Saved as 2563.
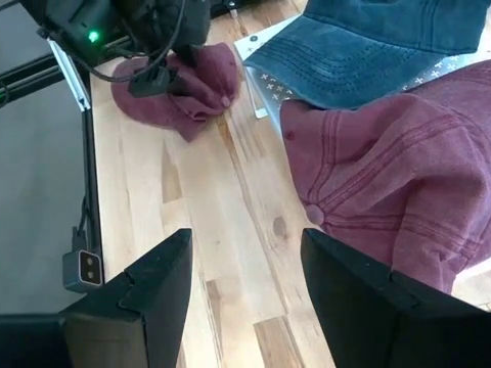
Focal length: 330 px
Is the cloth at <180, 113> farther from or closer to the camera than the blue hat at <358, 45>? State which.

Farther

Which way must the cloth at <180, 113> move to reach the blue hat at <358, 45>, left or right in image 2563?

Right

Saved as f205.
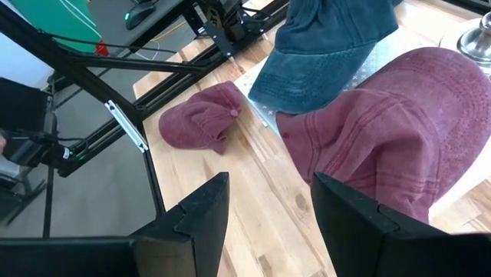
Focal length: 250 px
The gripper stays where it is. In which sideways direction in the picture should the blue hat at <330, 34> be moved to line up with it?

Left

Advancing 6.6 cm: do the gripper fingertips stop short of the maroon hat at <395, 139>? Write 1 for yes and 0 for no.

1

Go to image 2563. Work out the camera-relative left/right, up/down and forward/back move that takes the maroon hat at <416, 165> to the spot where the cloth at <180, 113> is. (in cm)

Left 18.5 cm, up 9.3 cm and forward 27.6 cm

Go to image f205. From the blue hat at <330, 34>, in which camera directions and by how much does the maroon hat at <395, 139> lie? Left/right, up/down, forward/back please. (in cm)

Right 2.8 cm, down 13.0 cm and back 8.8 cm

